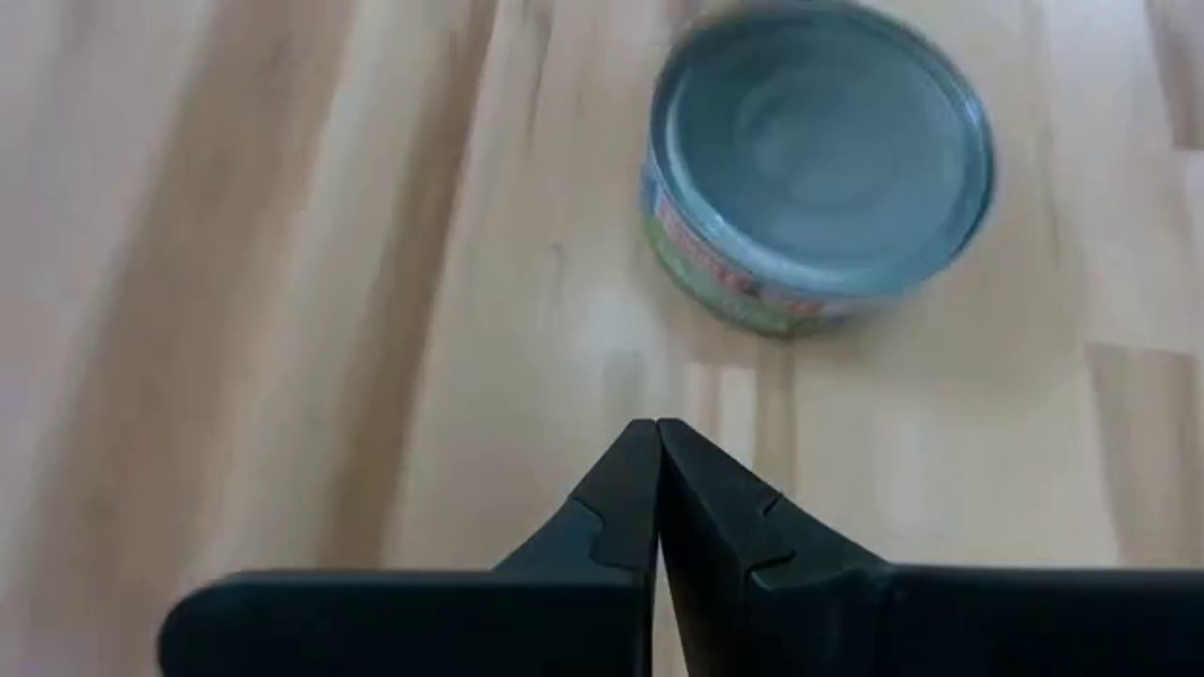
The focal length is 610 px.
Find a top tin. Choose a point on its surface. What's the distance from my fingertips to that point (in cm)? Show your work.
Where the fingertips would meet: pixel (662, 451), depth: about 11.0 cm
Top tin: pixel (821, 151), depth: about 14.7 cm
Ahead = object depth - fingertip depth = 14.7 - 11.0 = 3.7 cm
Right of the fingertips: about 4.2 cm
Down from the fingertips: about -6.6 cm
Total distance = sqrt(ahead^2 + right^2 + down^2) = sqrt(3.7^2 + 4.2^2 + (-6.6)^2) = 8.7 cm
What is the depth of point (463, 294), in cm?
16.7
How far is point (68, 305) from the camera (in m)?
0.161
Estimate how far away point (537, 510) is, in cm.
15.1
